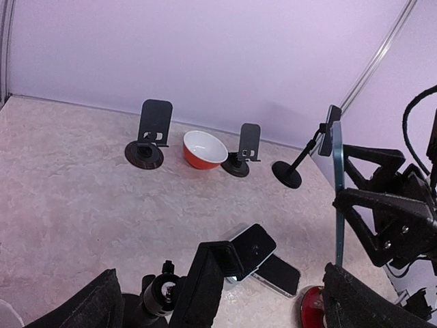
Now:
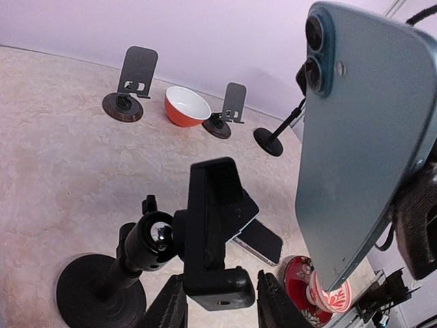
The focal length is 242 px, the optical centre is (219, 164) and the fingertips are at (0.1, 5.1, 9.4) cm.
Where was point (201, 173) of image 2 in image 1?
[204, 251]
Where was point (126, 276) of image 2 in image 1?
[147, 317]
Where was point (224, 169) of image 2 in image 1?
[223, 250]
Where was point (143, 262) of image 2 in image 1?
[155, 309]
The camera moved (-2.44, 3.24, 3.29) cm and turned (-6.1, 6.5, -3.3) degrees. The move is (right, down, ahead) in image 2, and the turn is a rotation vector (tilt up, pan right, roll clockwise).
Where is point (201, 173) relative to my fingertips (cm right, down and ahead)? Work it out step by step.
Same point in image 1: (204, 251)
Lens distortion: too large to triangulate
Estimated depth ≈ 12.4 cm
Right of the camera = (x - centre x) * depth / focal length = (201 - 219) * 12.4 / 242 = -0.9 cm
Down from the camera = (y - centre y) * depth / focal length = (173 - 164) * 12.4 / 242 = 0.5 cm
From the fingertips = (right, down, depth) - fingertips = (-0.9, 0.5, 12.4) - (0.1, 5.1, 9.4) = (-1.0, -4.6, 3.0) cm
Is that point where the fingertips would close? no
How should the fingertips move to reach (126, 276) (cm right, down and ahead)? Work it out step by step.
Same point in image 1: (147, 317)
Lens distortion: too large to triangulate
Estimated depth ≈ 14.9 cm
Right of the camera ≈ -6.5 cm
Down from the camera ≈ 7.9 cm
From the fingertips = (right, down, depth) - fingertips = (-6.5, 7.9, 14.9) - (0.1, 5.1, 9.4) = (-6.6, 2.8, 5.5) cm
Is that point where the fingertips would close? no
